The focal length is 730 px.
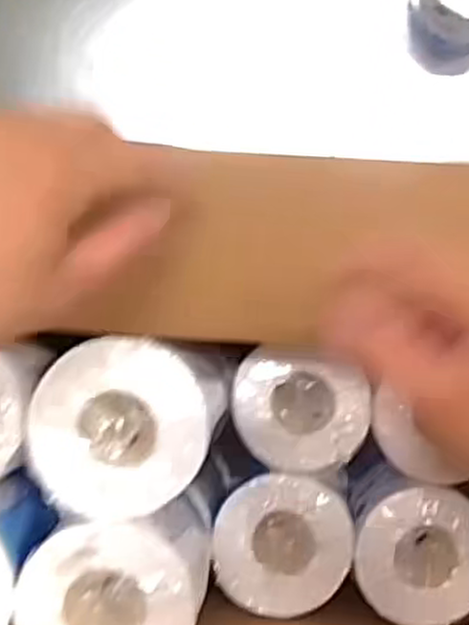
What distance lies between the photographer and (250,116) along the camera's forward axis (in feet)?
2.87

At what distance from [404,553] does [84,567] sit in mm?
220

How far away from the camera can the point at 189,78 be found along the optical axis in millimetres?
844

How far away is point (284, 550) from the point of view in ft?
1.69

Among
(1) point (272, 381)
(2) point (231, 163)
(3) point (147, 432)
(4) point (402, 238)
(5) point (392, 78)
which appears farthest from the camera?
(5) point (392, 78)

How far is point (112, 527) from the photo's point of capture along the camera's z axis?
41.1 centimetres

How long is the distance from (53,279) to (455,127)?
660 mm

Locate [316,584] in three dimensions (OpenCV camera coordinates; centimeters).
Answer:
(5.8, 18.7, 51.2)

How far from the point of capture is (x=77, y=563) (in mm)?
411

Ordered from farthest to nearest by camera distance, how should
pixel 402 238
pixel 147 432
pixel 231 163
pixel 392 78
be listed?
pixel 392 78 > pixel 147 432 > pixel 231 163 > pixel 402 238

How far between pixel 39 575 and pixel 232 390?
0.17 metres

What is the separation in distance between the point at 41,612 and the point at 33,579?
0.02 m

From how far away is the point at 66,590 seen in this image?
419 millimetres

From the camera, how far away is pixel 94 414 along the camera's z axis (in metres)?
0.41

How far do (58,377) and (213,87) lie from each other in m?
0.54

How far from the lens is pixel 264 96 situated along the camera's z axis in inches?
33.91

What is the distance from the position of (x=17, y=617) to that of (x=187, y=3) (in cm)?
63.3

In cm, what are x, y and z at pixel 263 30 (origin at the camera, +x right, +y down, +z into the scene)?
(3.4, -32.3, 81.9)

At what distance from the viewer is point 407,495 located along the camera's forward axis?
19.45 inches

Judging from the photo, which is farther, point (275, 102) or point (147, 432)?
point (275, 102)

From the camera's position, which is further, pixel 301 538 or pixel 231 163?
pixel 301 538

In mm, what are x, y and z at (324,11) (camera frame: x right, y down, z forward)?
(102, -338, 797)

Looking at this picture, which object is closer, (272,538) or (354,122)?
(272,538)
